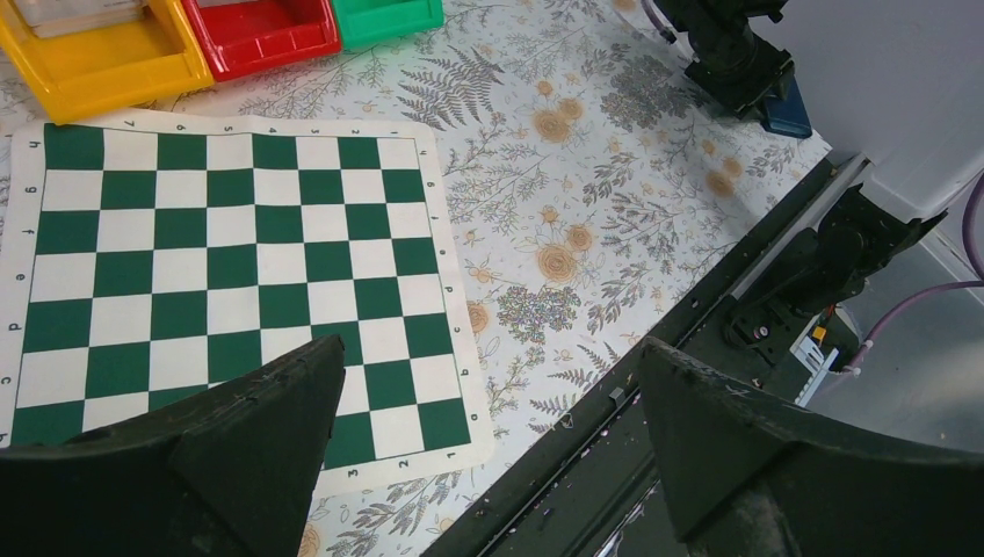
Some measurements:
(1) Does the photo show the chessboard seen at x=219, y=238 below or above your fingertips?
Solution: The chessboard seen at x=219, y=238 appears above the fingertips in the photo.
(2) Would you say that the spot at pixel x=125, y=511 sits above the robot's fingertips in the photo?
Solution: No.
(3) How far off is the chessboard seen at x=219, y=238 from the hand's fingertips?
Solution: The distance separating the chessboard from the fingertips is 33.9cm.
